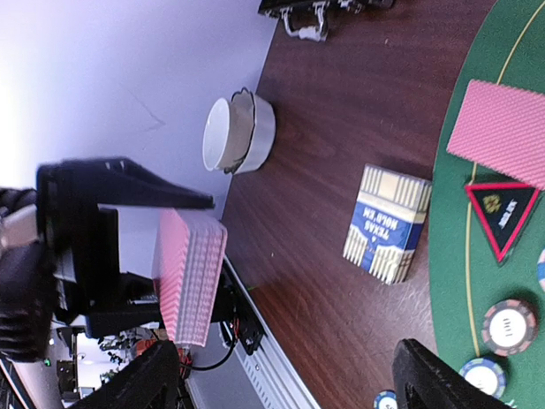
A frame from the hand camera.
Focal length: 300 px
(1) In terms of distance from the camera, does the surface at <171, 64> exceed the surface at <222, 337>? Reply YES or NO.
Solution: NO
(2) What's the depth to the surface at <228, 284>?
Solution: 532 millimetres
(3) What is the depth value of the surface at <369, 329>?
Solution: 268 millimetres
(4) what depth is the surface at <298, 287> at
Solution: 373 millimetres
(5) distance from camera to the surface at <79, 146>?
Solution: 478 millimetres
(6) How far does the camera sit from the surface at <228, 325>?
Solution: 548 millimetres
(7) How far apart, point to point, are the surface at <171, 64> and the surface at <369, 329>?
Solution: 513 millimetres
